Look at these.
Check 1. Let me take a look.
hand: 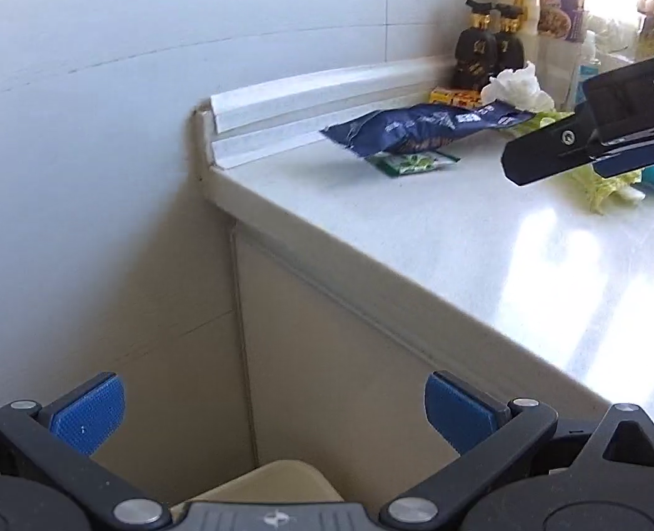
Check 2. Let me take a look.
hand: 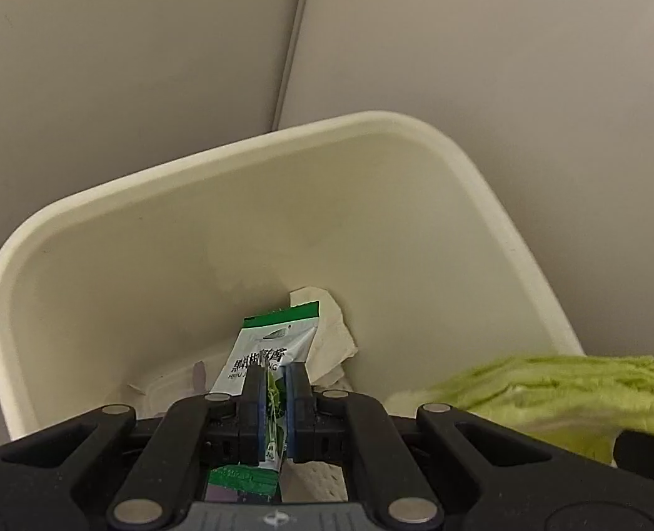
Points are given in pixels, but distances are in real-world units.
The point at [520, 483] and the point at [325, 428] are 47 mm apart.
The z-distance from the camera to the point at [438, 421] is 93 mm.
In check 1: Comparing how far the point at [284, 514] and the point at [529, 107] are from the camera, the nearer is the point at [284, 514].
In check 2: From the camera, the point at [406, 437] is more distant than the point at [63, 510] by 38 mm.
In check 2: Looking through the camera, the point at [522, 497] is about 66 mm away.
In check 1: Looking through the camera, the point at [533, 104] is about 446 mm away.
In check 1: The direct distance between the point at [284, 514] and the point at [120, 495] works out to 26 mm.
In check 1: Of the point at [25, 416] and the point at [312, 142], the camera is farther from the point at [312, 142].
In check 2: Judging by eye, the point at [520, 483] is 70 mm from the camera.
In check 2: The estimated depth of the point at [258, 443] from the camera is 95 mm.
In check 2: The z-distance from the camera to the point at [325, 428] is 102 mm.
